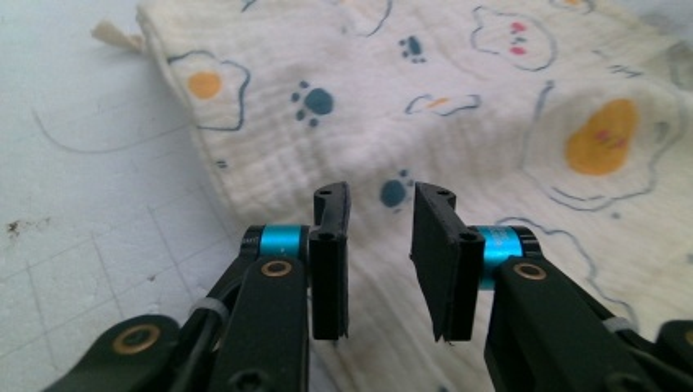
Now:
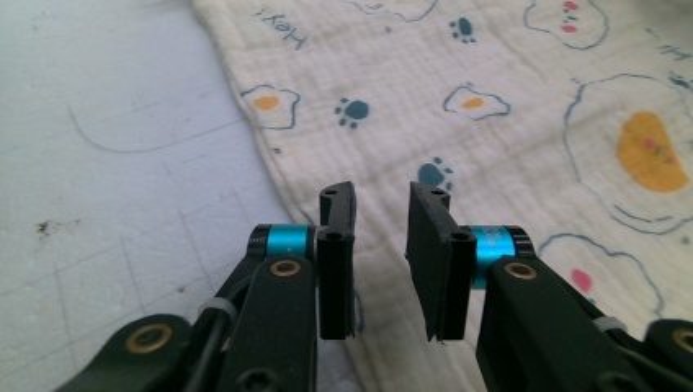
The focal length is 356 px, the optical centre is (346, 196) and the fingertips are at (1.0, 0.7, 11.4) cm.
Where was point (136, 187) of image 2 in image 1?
[104, 185]
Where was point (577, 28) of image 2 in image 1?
[526, 50]
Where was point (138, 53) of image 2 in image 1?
[100, 56]
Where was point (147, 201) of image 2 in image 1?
[116, 198]
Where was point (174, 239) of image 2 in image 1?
[143, 232]
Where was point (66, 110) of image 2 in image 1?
[31, 114]
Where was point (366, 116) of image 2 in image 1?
[329, 112]
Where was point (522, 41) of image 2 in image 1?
[472, 62]
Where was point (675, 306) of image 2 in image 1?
[606, 272]
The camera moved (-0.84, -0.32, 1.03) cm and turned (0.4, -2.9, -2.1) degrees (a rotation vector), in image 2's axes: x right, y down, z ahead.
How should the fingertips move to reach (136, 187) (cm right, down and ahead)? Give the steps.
In image 1: (104, 185)
Lens distortion: small
Corrected for the turn = (104, 185) rotated by (-0.4, 2.9, 2.1) degrees = (130, 180)
Shift in y = 180 - 187 = -7 px, too small to triangulate
Depth by eye ≈ 12.8 cm
Right of the camera = (x - centre x) * depth / focal length = (136 - 346) * 12.8 / 356 = -7.6 cm
Down from the camera = (y - centre y) * depth / focal length = (187 - 196) * 12.8 / 356 = -0.3 cm
Offset = (right, down, depth) - fingertips = (-7.6, -0.3, 12.8) - (1.0, 0.7, 11.4) = (-8.6, -1.0, 1.4) cm
Between the fingers? no
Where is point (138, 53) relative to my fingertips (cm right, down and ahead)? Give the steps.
In image 1: (100, 56)
Lens distortion: small
Corrected for the turn = (100, 56) rotated by (-0.4, 2.9, 2.1) degrees = (131, 55)
Shift in x = 131 - 138 = -7 px, too small to triangulate
Depth by eye ≈ 16.3 cm
Right of the camera ≈ -9.7 cm
Down from the camera ≈ -6.6 cm
Offset = (right, down, depth) - fingertips = (-9.7, -6.6, 16.3) - (1.0, 0.7, 11.4) = (-10.7, -7.3, 4.9) cm
Between the fingers? no
